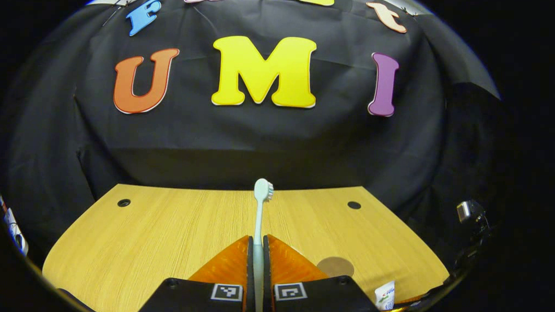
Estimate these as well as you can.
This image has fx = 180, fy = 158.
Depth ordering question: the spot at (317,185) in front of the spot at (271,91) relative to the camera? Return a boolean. False
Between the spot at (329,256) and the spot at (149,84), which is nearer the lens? spot at (329,256)
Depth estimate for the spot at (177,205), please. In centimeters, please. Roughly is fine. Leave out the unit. 44
